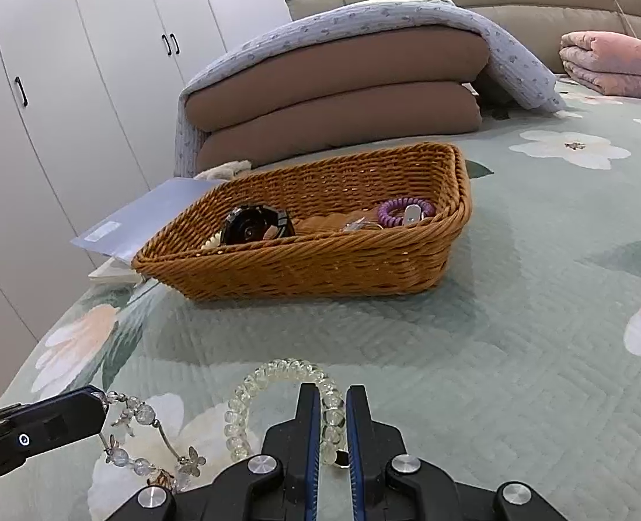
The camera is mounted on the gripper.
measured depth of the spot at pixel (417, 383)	18 cm
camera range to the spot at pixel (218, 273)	27 cm
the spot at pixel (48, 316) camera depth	92 cm
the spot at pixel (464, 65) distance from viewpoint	54 cm
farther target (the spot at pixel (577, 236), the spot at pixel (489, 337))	the spot at pixel (577, 236)
